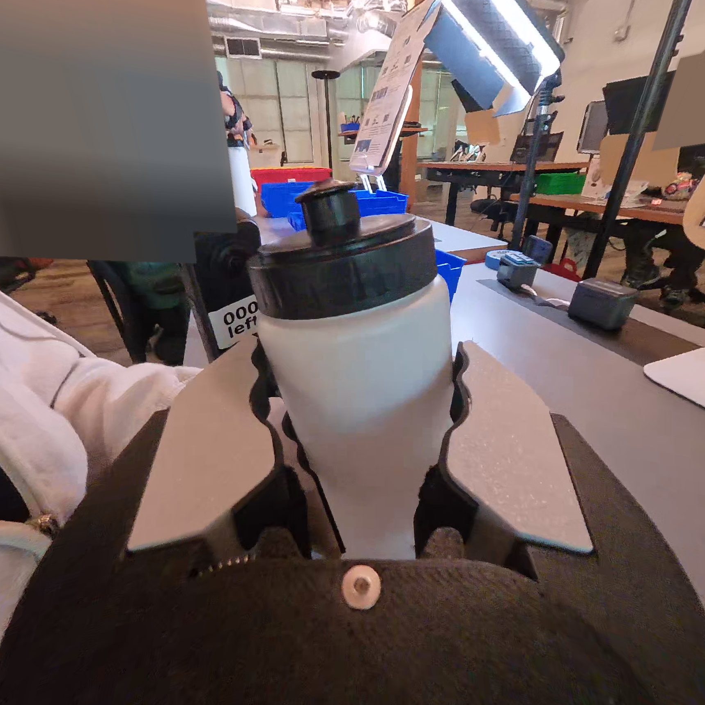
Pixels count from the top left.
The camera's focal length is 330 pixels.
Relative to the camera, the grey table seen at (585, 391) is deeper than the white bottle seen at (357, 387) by 0.274 m.
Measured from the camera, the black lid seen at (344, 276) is 0.093 m away.
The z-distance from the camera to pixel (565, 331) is 0.507 m.
